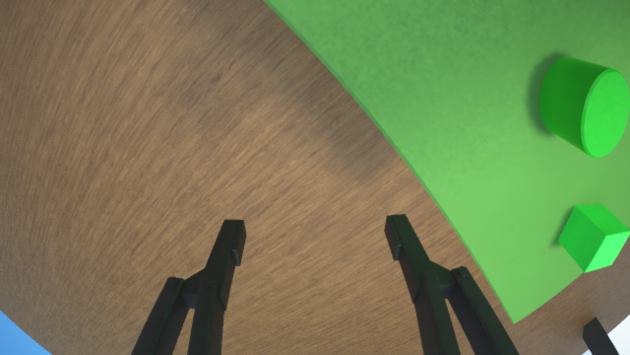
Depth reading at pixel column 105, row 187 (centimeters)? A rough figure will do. About 90 centimeters from the camera.
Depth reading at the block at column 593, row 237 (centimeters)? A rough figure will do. About 15 centimeters from the camera.
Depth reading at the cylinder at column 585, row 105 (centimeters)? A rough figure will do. About 10 centimeters from the camera.
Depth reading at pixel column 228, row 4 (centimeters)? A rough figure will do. About 65 centimeters from the camera.
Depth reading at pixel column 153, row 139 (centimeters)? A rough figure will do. About 82 centimeters from the camera.
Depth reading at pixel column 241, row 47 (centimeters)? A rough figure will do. About 71 centimeters from the camera.
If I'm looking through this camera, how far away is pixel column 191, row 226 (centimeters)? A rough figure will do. Roughly 98 centimeters.
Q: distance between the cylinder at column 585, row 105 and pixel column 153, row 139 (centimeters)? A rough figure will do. Somewhere around 98 centimeters.
